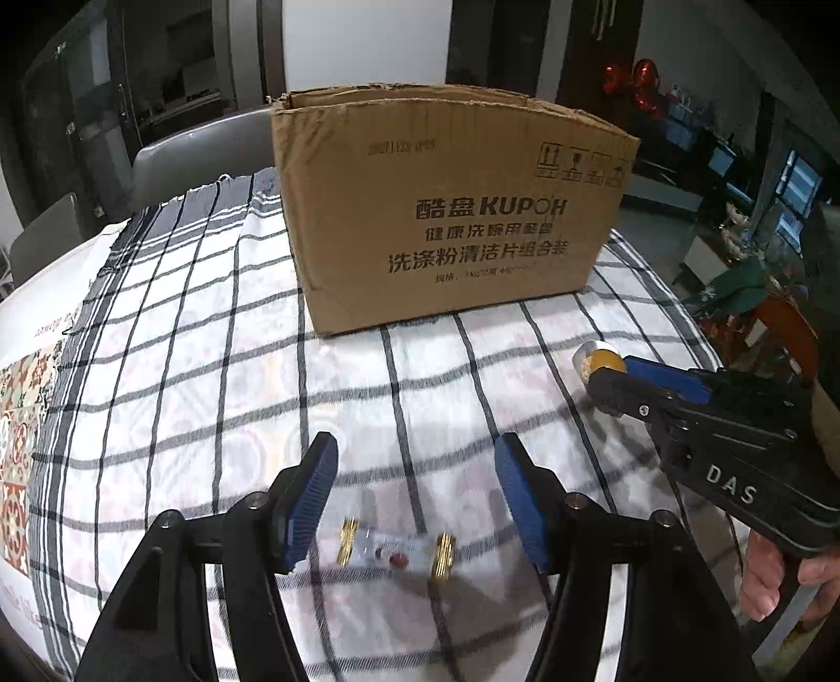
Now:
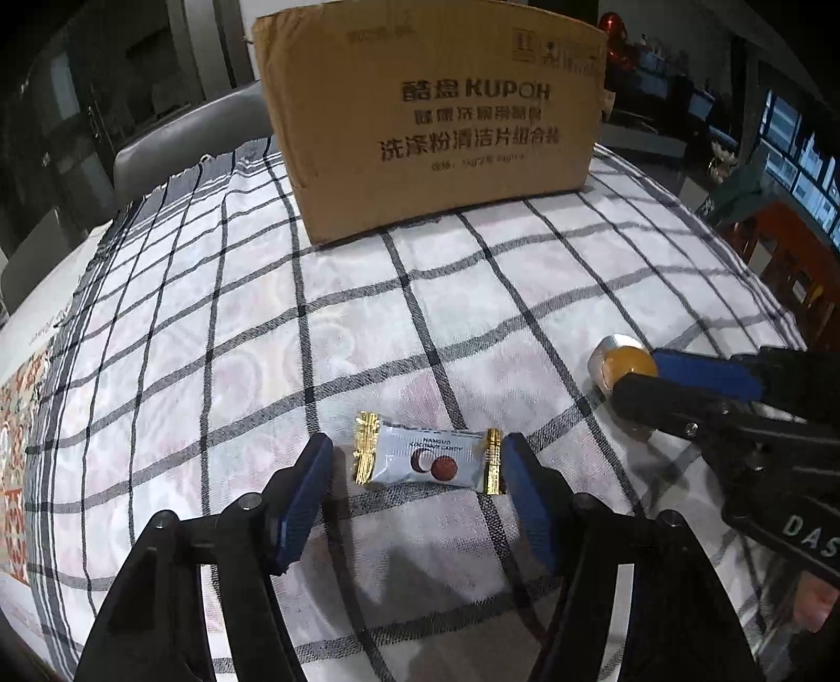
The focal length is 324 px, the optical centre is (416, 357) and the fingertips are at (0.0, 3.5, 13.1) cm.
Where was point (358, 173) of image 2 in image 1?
[365, 282]
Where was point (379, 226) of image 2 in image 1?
[380, 323]
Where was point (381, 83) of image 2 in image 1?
[397, 199]
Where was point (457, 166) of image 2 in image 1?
[460, 277]
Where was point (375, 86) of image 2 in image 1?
[391, 202]
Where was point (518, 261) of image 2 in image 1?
[501, 377]
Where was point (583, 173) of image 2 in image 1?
[585, 275]
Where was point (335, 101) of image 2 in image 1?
[350, 216]
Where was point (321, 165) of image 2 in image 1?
[331, 275]
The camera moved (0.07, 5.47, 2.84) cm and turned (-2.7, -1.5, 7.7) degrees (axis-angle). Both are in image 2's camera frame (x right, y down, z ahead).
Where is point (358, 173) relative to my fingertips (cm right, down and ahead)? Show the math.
Match in image 1: (365, 282)
Lens distortion: too large to triangulate
Depth ≈ 16.1 cm
Right of the camera ≈ -3.3 cm
Down from the camera ≈ -10.5 cm
Offset = (right, down, depth) - fingertips = (-3.3, -10.5, 16.1) - (0.0, 3.5, 13.1) = (-3.3, -14.0, 3.0) cm
Would the fingertips close on that exact spot? no
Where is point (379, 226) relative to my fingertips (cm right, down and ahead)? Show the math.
Match in image 1: (380, 323)
Lens distortion: too large to triangulate
Depth ≈ 19.8 cm
Right of the camera ≈ -2.4 cm
Down from the camera ≈ -8.5 cm
Offset = (right, down, depth) - fingertips = (-2.4, -8.5, 19.8) - (0.0, 3.5, 13.1) = (-2.4, -12.0, 6.7) cm
Would the fingertips close on that exact spot? no
